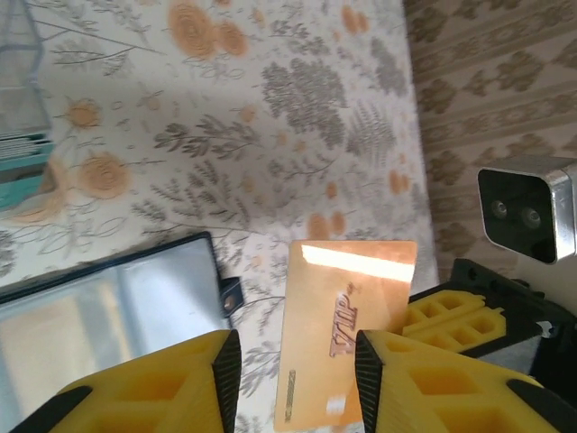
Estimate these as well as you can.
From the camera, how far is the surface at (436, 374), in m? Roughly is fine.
0.07 m
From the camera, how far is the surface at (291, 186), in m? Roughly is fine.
0.35 m
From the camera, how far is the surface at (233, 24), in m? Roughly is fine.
0.31 m
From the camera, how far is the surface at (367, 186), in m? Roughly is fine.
0.47 m
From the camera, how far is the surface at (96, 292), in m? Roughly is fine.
0.20 m
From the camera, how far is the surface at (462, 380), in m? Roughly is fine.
0.07 m
